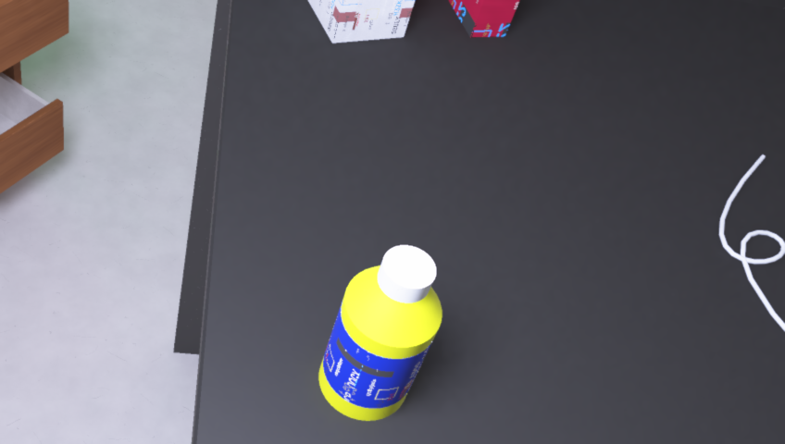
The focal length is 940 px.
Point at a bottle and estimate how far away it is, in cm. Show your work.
Position in the image: (381, 335)
Endpoints: (337, 316), (428, 348)
Span in pixels = sqrt((428 - 337)^2 + (348 - 316)^2) = 96 px
True span ≈ 5.5 cm
Distance from the camera = focal length * true span / span in pixels = 940 * 5.5 / 96 = 53.9 cm
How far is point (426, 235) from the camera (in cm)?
69.4
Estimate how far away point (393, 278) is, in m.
0.504
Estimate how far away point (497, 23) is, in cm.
87.0
